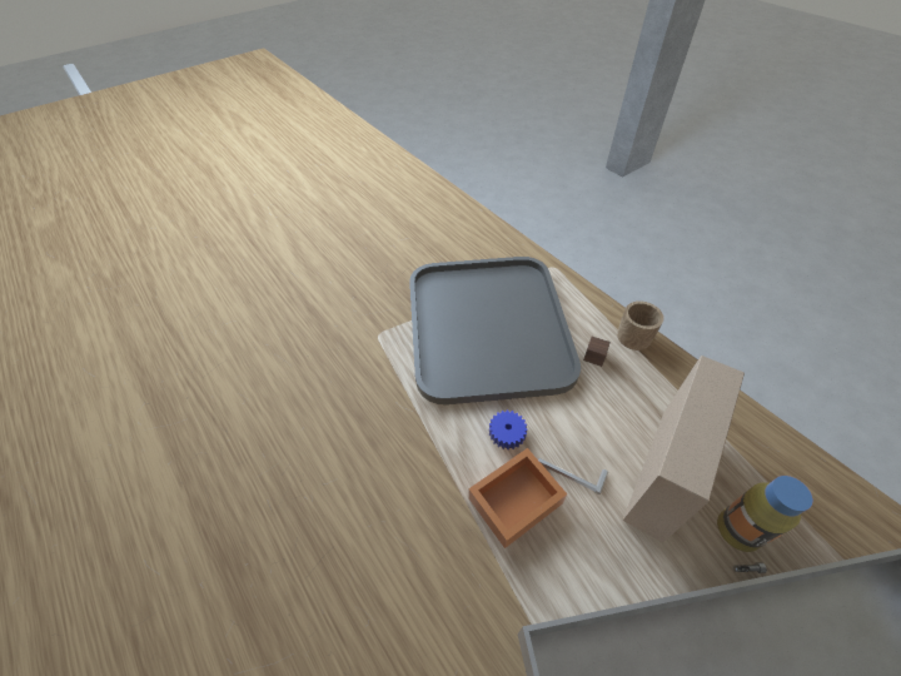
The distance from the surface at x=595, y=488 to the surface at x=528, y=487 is 6.9 centimetres.
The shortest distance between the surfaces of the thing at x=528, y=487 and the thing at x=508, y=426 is 1.5 centimetres.
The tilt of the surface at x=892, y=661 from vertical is 90 deg.
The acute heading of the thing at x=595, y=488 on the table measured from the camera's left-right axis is 30 deg.
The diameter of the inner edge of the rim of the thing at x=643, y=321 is 3.9 centimetres.
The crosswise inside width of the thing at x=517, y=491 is 4.7 centimetres.
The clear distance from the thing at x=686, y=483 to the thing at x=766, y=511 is 4.0 centimetres.
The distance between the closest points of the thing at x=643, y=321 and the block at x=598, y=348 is 2.6 centimetres.
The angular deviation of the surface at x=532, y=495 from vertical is 90 deg.
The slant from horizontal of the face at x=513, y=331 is 0 deg.
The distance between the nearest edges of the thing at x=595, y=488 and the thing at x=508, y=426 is 2.5 centimetres.
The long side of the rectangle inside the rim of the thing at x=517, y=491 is 6.4 centimetres.
